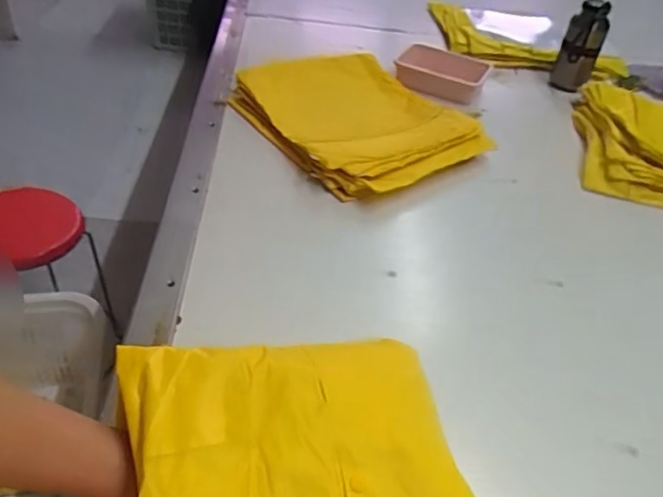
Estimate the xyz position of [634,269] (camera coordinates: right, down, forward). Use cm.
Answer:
(44.0, 3.0, 84.9)

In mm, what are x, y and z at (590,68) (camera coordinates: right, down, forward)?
(534, -370, 1236)

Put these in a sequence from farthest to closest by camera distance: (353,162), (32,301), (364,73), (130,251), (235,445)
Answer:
(130,251)
(32,301)
(364,73)
(353,162)
(235,445)

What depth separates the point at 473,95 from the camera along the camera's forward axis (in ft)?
3.679

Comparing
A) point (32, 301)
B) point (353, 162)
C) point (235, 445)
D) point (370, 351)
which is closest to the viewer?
point (235, 445)

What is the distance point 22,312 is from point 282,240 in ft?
2.334

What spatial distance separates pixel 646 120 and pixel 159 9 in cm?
221.5

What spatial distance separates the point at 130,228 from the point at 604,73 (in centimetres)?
148.9

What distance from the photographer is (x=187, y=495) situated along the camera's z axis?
38.2 centimetres

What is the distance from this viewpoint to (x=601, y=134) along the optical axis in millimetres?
1028

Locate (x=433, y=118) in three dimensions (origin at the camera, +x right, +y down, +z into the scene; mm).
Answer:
(170, -216, 996)

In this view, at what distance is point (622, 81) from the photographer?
1.316m

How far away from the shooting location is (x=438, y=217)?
2.773 feet

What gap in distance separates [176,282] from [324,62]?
0.571 metres

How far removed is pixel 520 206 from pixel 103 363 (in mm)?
859

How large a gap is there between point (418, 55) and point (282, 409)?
95.6 cm

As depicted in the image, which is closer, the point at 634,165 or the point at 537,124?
the point at 634,165

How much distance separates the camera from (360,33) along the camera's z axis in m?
1.358

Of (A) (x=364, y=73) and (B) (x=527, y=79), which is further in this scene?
(B) (x=527, y=79)

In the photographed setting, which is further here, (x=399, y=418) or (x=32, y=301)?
(x=32, y=301)

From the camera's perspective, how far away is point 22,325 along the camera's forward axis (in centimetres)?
122.6

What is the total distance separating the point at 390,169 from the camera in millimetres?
861

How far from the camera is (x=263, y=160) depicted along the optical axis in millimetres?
921
